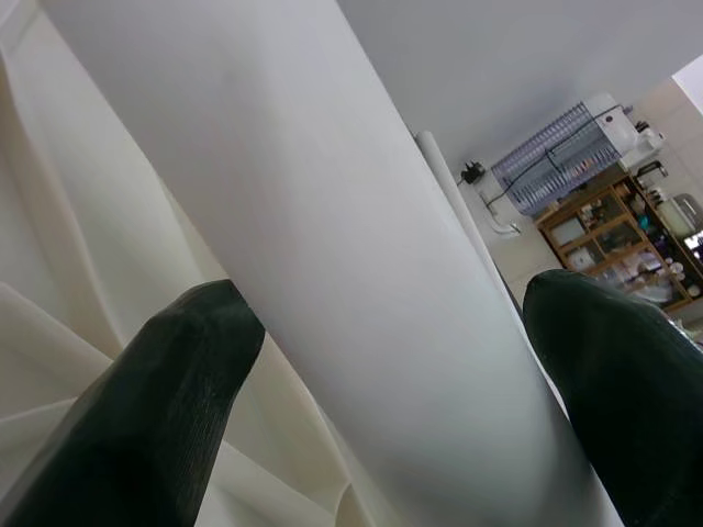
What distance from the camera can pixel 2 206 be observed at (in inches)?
6.79

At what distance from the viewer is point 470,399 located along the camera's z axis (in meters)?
0.065

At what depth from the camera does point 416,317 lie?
0.064m

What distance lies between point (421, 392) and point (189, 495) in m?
0.036

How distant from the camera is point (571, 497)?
6.9 centimetres

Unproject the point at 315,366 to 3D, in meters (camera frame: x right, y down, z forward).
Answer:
(-0.006, 0.015, 0.067)

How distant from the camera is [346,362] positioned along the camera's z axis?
0.065 meters

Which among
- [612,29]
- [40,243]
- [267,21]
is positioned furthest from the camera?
[612,29]

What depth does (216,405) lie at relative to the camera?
0.228 feet

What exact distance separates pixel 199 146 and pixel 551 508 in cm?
7.4

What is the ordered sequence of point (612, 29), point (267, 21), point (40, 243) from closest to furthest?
point (267, 21) → point (40, 243) → point (612, 29)

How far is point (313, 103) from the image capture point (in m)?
0.063

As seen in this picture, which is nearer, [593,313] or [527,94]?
[593,313]

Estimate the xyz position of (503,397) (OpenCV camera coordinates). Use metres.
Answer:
(0.022, 0.020, 0.067)

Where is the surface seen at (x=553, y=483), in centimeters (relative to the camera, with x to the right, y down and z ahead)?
(3.0, 3.4, 6.8)

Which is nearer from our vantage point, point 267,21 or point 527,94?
point 267,21

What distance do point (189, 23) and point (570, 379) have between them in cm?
7.8

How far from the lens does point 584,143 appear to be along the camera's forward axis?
114.9cm

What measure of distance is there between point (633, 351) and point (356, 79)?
56mm

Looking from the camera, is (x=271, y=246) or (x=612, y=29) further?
(x=612, y=29)

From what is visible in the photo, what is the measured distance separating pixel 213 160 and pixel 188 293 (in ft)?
0.084

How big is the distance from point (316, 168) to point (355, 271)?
15mm

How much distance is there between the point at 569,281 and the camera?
0.080 m
